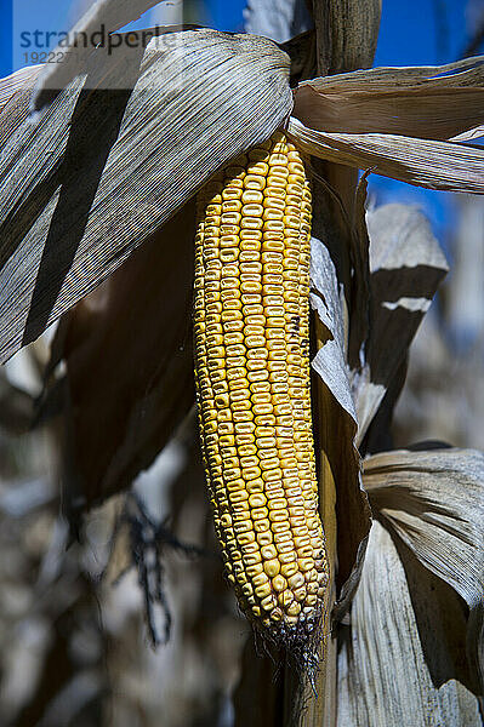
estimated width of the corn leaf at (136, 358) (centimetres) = 6.0
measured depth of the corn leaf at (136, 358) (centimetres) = 38.2
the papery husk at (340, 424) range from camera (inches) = 13.5
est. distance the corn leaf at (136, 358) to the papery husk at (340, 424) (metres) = 0.093
